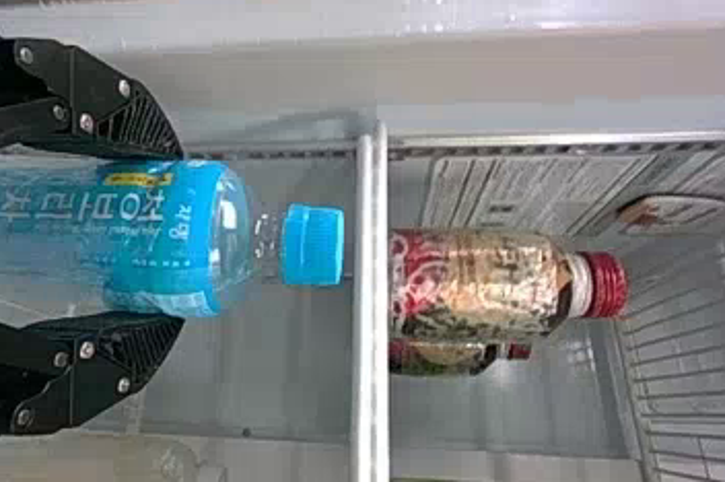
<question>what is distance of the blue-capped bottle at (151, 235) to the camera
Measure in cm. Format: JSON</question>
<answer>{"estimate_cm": 15.7}</answer>
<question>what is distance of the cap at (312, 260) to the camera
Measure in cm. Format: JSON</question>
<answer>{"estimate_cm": 17.5}</answer>
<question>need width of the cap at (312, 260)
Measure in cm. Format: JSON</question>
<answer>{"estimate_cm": 2.3}</answer>
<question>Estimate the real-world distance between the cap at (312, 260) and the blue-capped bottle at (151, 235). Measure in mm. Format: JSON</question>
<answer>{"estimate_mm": 60}</answer>
